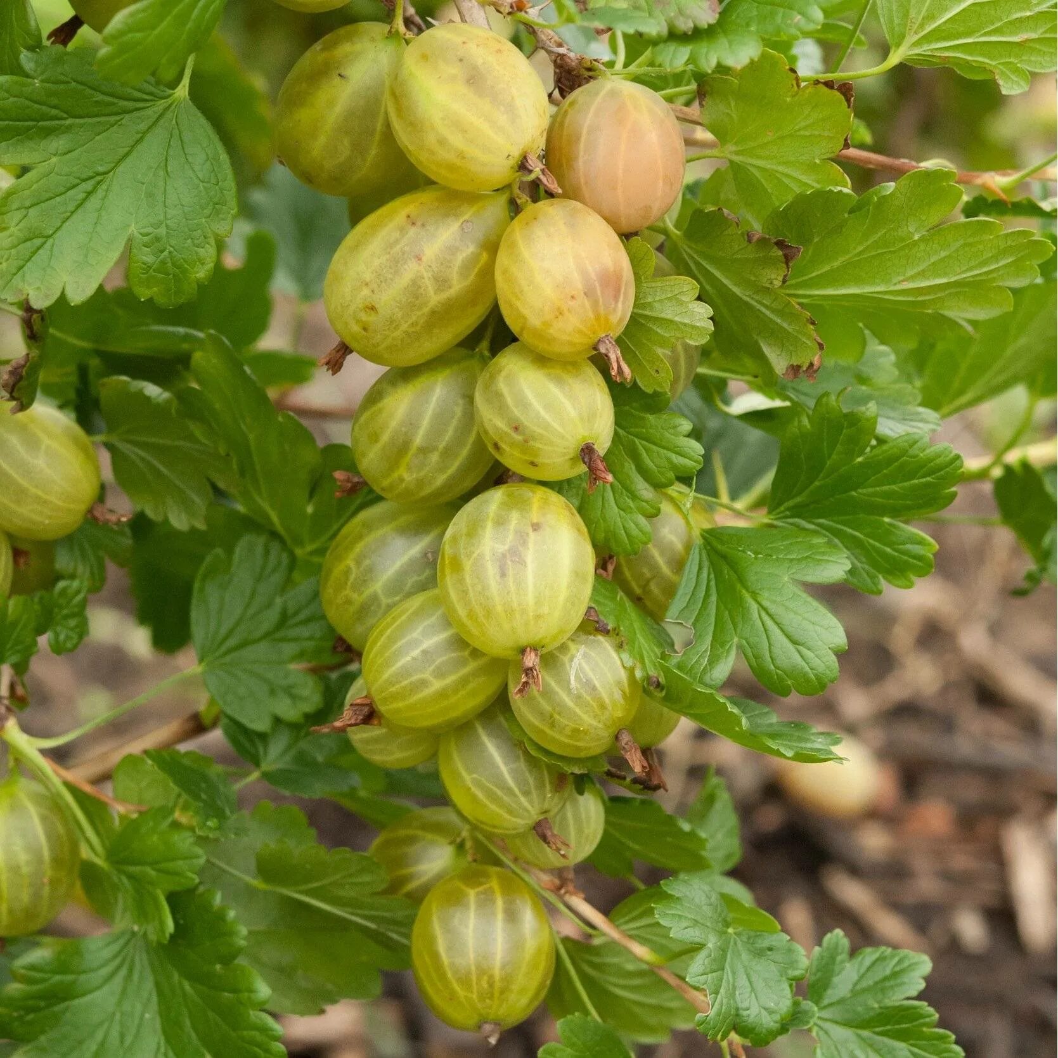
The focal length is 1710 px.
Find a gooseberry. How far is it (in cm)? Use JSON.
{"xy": [417, 275], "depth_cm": 20.2}
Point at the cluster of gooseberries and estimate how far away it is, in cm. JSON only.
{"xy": [485, 460], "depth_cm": 21.8}
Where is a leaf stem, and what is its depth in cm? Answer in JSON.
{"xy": [115, 711], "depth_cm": 24.8}
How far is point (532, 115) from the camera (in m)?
0.20
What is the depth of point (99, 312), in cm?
25.3
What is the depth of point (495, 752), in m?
0.22
